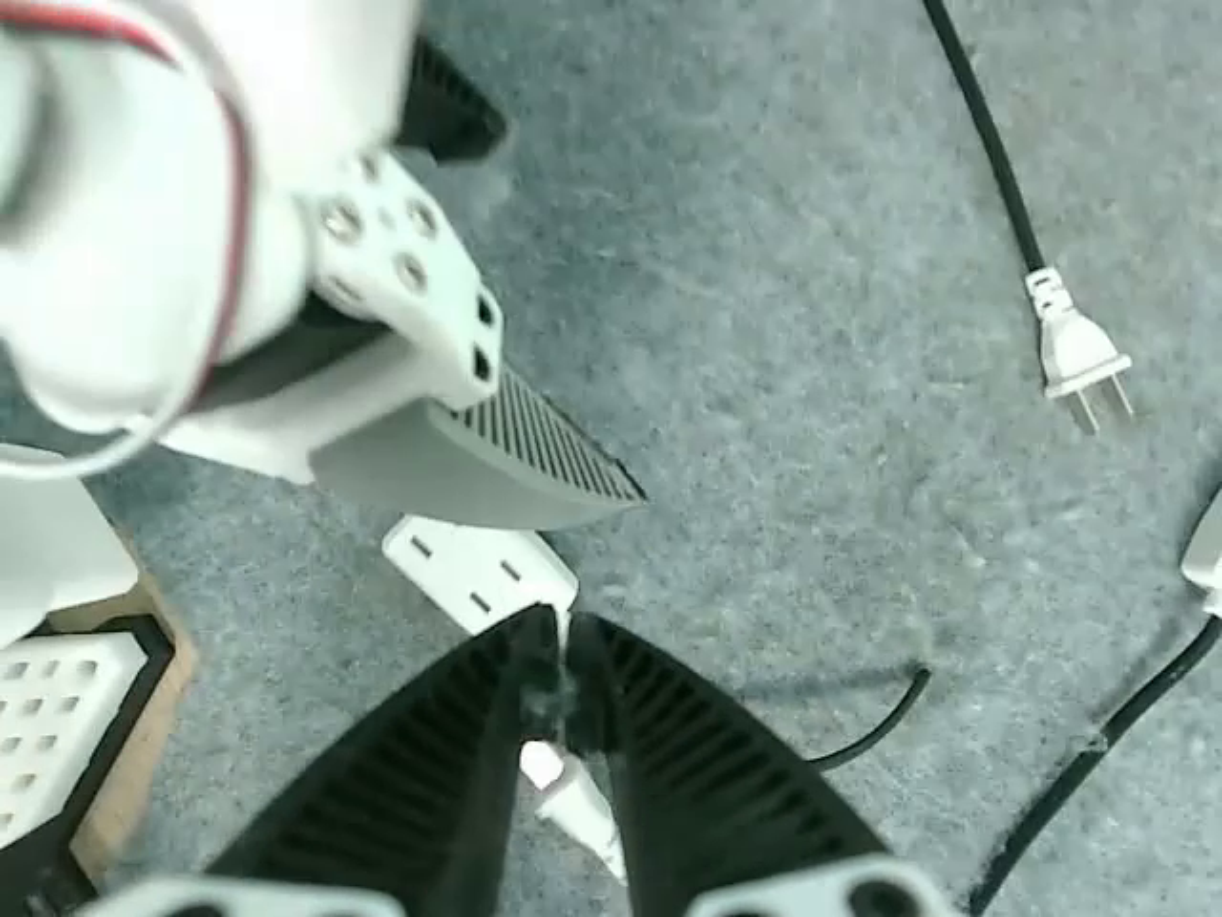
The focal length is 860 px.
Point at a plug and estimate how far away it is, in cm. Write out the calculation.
Location: (1079, 358)
Endpoints: (1045, 373), (1101, 326)
Span in pixels = sqrt((1101 - 1045)^2 + (373 - 326)^2) = 73 px
Real span: about 2.4 cm
Depth = focal length * real span / span in pixels = 860 * 2.4 / 73 = 28.3 cm
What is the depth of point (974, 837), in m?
0.26
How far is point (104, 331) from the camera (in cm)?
9.3
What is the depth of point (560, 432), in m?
0.16
